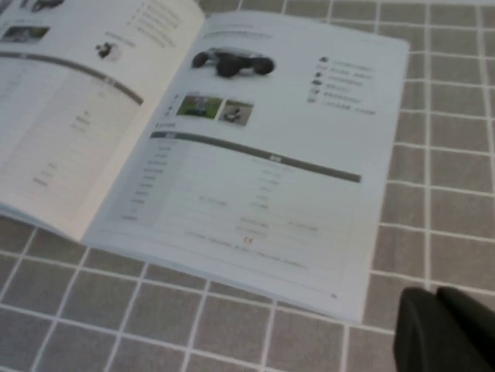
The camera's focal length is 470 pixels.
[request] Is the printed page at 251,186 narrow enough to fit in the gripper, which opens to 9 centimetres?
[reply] No.
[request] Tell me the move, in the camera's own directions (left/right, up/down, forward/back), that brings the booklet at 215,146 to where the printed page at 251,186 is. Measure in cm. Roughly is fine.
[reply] Right 3 centimetres, then down 3 centimetres, then back 2 centimetres.
